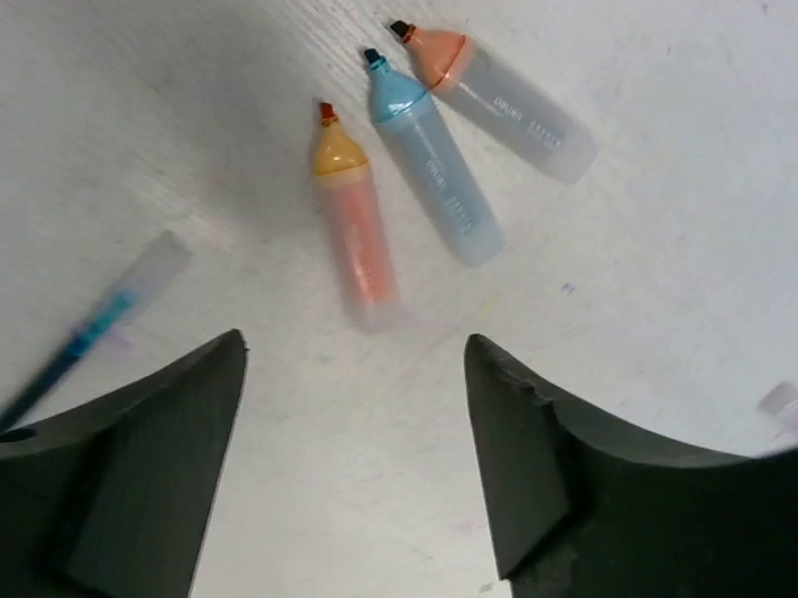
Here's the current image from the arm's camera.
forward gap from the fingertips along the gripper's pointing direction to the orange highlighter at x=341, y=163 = 8.5 cm
